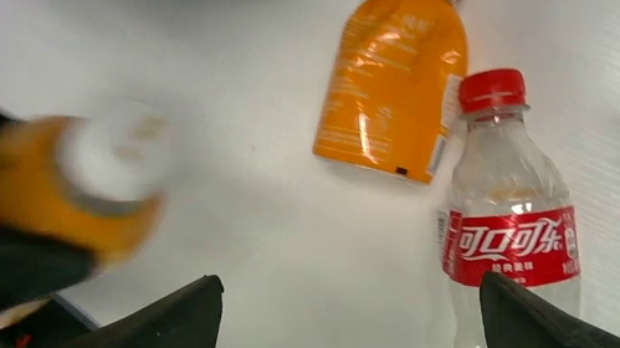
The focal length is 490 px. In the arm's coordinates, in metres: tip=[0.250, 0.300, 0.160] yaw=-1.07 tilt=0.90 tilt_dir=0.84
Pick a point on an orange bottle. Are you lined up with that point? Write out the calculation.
Orange bottle: pixel (392, 108)
Going straight down, the gripper lands at: (439, 250)
Gap right in the picture: about -0.016 m
Gap up in the picture: about 0.067 m
Picture right, in the arm's axes = (cos(yaw), sin(yaw)) = (cos(-1.07), sin(-1.07)) = (0.480, -0.877)
Picture up, in the arm's axes = (-sin(yaw), cos(yaw)) = (0.877, 0.480)
Move = gap right * picture right + gap up * picture up = -0.016 * (0.480, -0.877) + 0.067 * (0.877, 0.480) = (0.051, 0.046) m
New position = tip + move = (0.250, 0.300) + (0.051, 0.046) = (0.301, 0.346) m
Length of the move = sqrt(0.051^2 + 0.046^2) = 0.069 m
Lined up (within 0.02 m)? 0.069 >= 0.02, so no
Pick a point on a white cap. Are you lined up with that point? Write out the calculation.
White cap: pixel (114, 154)
Going straight down, the gripper lands at: (439, 250)
Gap right in the picture: about -0.070 m
Gap up in the picture: about 0.041 m
Picture right, in the arm's axes = (cos(yaw), sin(yaw)) = (cos(-1.07), sin(-1.07)) = (0.480, -0.877)
Picture up, in the arm's axes = (-sin(yaw), cos(yaw)) = (0.877, 0.480)
Move = gap right * picture right + gap up * picture up = -0.070 * (0.480, -0.877) + 0.041 * (0.877, 0.480) = (0.002, 0.081) m
New position = tip + move = (0.250, 0.300) + (0.002, 0.081) = (0.252, 0.381) m
Length of the move = sqrt(0.002^2 + 0.081^2) = 0.081 m
Lined up (within 0.02 m)? 0.081 >= 0.02, so no
